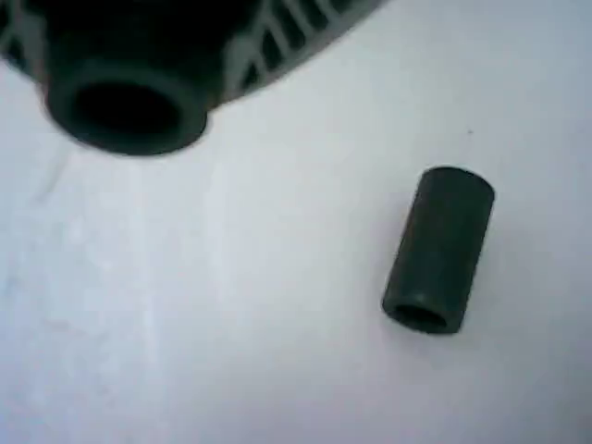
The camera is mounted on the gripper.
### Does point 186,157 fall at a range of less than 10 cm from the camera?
No.

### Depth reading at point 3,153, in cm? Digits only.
24.6

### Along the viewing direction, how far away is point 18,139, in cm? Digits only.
24.8

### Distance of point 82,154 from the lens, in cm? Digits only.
25.2

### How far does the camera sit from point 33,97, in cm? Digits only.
25.2

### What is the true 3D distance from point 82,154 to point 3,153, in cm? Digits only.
4.5

